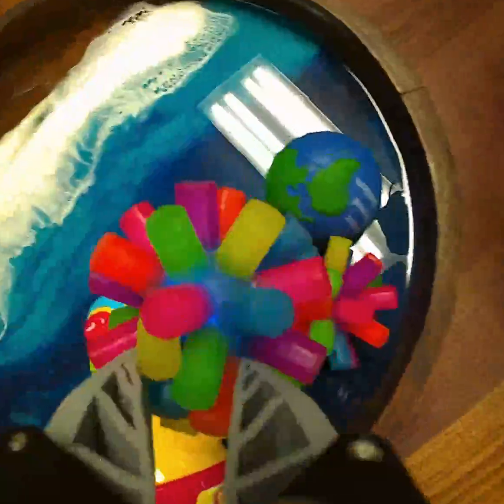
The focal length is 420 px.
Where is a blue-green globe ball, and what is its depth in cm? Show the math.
Pixel: (323, 180)
Edges: (283, 149), (373, 219)
Apparent size = √((373 - 283)² + (219 - 149)²) = 114 px
Actual size ≈ 5.9 cm
Distance from the camera = focal length × actual size / apparent size = 420 × 5.9 / 114 = 21.7 cm
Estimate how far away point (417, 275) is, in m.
0.236
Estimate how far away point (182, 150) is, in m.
0.302
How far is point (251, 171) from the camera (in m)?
0.286
